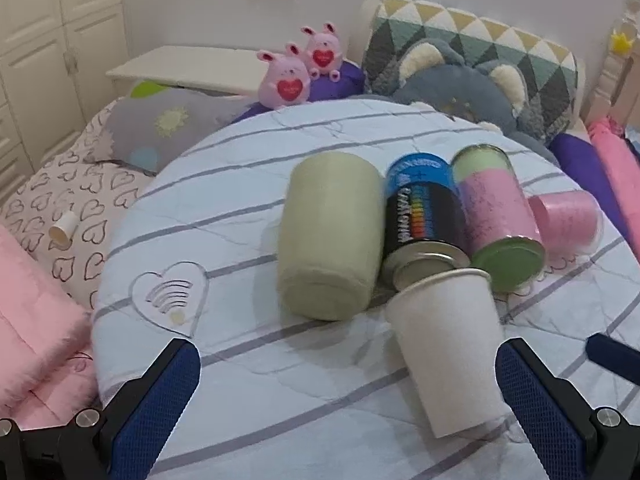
Q1. What width must the gripper clear to close on the pale green cylinder seen at (331, 230)?
(A) 6.8 cm (B) 3.2 cm (C) 14.6 cm
A1. A

Q2. What size is the pale green cylinder seen at (331, 230) along its longest edge?
(A) 12.1 cm (B) 22.8 cm
A2. A

Q3. In terms of distance to the camera, which is greater: the white paper cup seen at (445, 318) or the pale green cylinder seen at (331, 230)?
(A) the pale green cylinder (B) the white paper cup
A3. A

